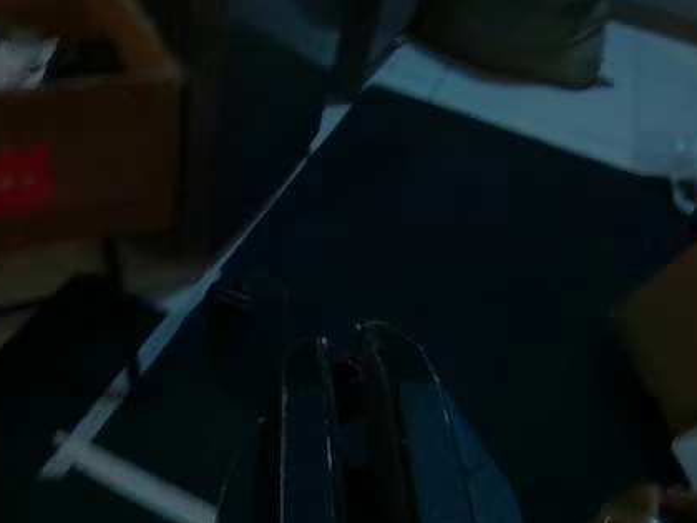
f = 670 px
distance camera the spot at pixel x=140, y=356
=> 102.8 cm
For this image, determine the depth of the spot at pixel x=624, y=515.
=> 62.1 cm
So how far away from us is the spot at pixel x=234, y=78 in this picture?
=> 97.0 cm
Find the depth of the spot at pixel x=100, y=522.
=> 83.0 cm
